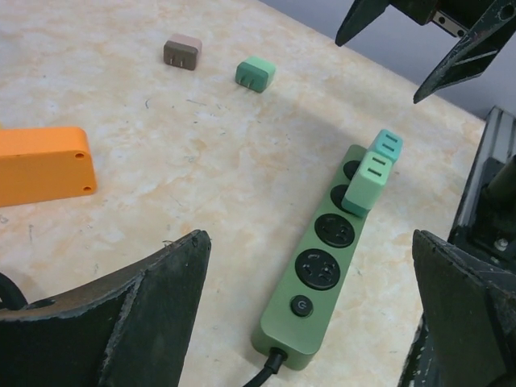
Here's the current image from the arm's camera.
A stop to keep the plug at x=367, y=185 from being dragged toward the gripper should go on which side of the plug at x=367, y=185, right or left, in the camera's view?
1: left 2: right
1
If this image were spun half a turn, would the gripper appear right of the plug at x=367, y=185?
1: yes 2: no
1
